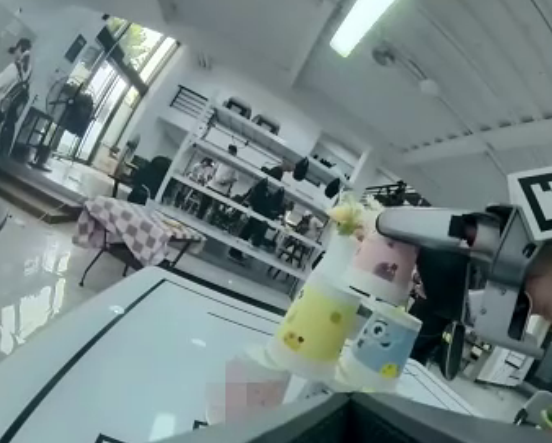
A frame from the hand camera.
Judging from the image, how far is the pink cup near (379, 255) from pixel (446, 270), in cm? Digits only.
7

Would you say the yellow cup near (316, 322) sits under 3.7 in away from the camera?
no

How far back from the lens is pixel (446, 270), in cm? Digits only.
20

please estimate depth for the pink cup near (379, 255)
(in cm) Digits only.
21

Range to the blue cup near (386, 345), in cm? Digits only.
21

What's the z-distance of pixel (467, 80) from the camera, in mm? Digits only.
1693

